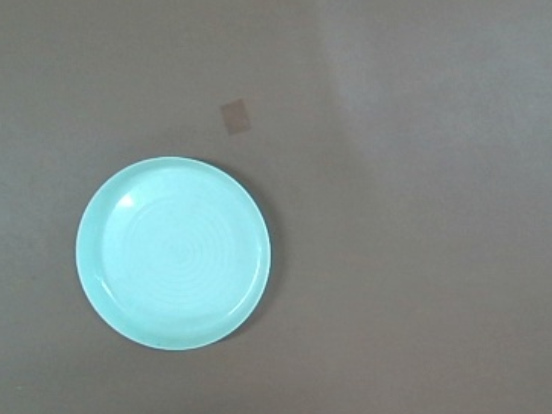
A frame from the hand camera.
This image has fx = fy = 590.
Question: Estimate how far pixel (160, 224) lies from pixel (227, 142) in the physical scene. Answer in centimetres. Just the number.
Answer: 10.3

Question: Estimate the camera's range to pixel (387, 244). Answer in centimetres. Just the number.
Answer: 56.7

Question: From this vantage point, how far off is pixel (259, 207)? Answer in centimetres. Just the number.
Answer: 58.1

Question: How far away does pixel (40, 143) sit from the point where this was shot? Answer in centimetres. Just the number.
Answer: 60.5

